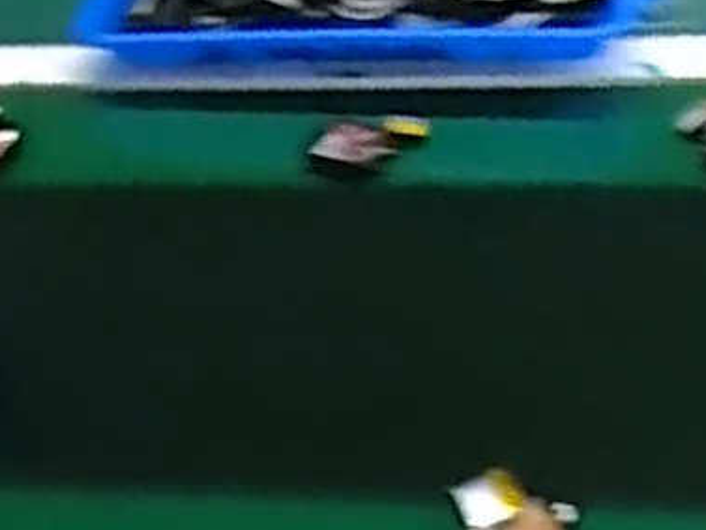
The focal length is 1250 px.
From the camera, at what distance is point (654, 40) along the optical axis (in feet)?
2.237

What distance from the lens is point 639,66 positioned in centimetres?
68.5

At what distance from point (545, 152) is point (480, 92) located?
0.062 metres

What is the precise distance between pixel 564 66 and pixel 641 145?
66mm

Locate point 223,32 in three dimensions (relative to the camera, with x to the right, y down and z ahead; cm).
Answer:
(-7.3, -13.2, 71.7)

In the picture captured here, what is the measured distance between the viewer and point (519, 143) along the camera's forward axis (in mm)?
663

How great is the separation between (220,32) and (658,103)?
24.9cm

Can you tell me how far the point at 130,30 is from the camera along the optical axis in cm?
73.1

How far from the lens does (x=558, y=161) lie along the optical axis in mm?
647

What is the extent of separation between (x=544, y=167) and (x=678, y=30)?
136 mm

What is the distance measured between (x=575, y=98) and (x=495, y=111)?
4.6 cm

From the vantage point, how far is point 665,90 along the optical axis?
0.679m

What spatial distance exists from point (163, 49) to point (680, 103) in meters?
0.295

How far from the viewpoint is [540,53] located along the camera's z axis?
0.680m

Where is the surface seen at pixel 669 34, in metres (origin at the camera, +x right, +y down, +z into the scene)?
(0.178, -0.129, 0.689)

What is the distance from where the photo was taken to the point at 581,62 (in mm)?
682

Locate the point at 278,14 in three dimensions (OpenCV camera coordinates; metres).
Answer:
(-0.042, -0.143, 0.715)

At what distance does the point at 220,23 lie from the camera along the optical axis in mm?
722
